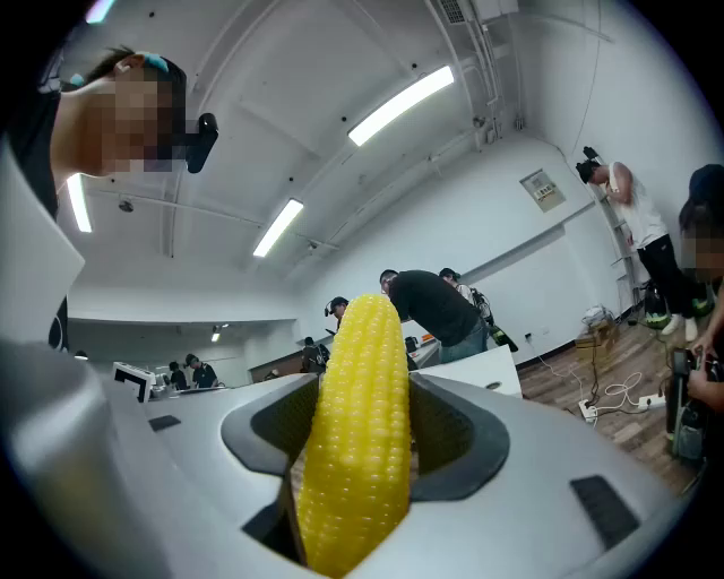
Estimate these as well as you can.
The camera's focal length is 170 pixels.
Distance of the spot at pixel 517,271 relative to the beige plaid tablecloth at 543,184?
No beige plaid tablecloth in view, so I can't say.
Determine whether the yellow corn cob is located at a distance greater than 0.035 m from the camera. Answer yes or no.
Yes.
